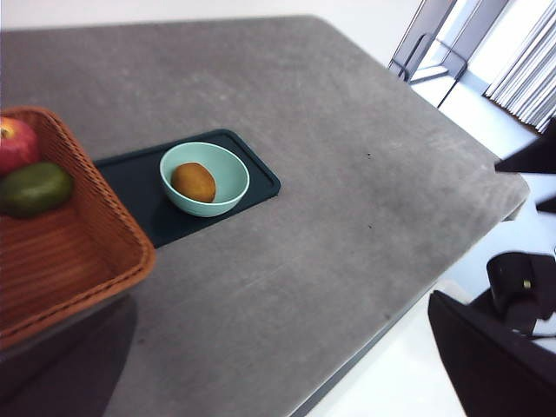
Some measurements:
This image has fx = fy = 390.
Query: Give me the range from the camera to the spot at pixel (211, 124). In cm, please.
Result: 70.0 centimeters.
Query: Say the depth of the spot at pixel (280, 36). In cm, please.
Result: 102.1 centimeters.
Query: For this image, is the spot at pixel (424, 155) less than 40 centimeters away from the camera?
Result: No.
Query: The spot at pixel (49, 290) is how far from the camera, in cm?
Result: 41.8 centimeters.
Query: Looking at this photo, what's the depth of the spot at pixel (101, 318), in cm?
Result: 10.4 centimeters.
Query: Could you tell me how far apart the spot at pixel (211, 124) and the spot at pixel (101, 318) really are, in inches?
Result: 24.7 inches.
